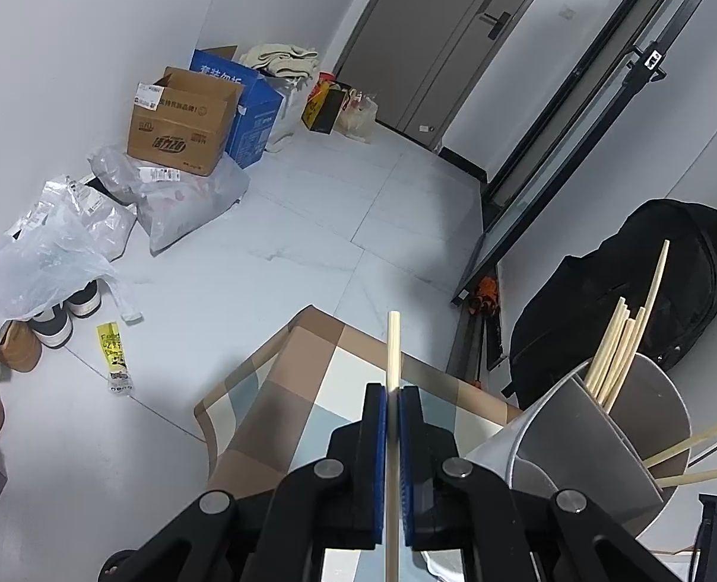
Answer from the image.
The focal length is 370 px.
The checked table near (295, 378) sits 0.268 m from the camera.
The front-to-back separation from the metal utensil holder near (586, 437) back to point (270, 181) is 1.038 m.
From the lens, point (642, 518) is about 0.140 m away.
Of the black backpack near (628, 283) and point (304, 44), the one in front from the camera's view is the black backpack near (628, 283).
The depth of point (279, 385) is 0.257 m.
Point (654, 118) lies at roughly 0.684 m from the camera.
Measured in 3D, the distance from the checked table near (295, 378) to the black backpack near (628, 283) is 0.471 m.
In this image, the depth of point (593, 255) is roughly 0.532 m.
